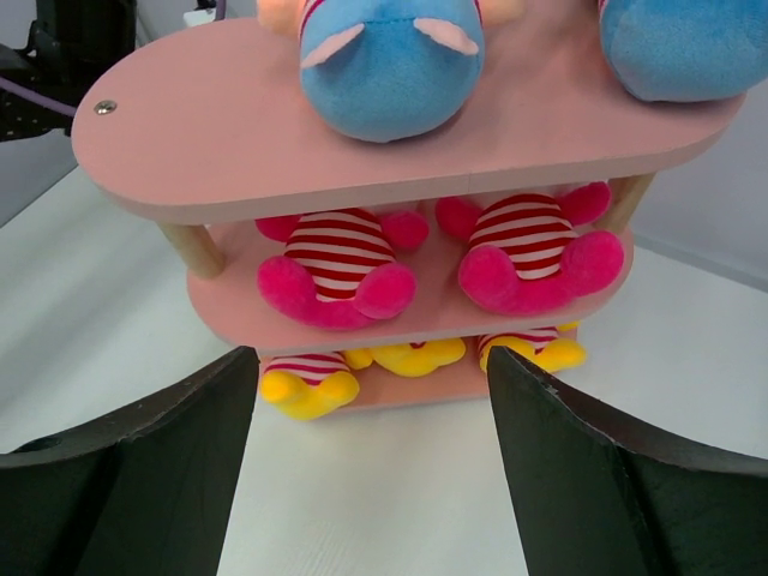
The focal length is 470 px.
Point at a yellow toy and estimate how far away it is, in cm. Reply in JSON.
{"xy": [417, 359], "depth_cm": 48.1}
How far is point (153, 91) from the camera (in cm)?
28.4
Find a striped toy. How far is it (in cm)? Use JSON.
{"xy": [526, 264], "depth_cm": 33.7}
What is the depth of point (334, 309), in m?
0.34
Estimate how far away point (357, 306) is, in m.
0.34
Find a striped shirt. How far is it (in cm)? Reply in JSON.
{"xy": [526, 225], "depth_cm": 34.1}
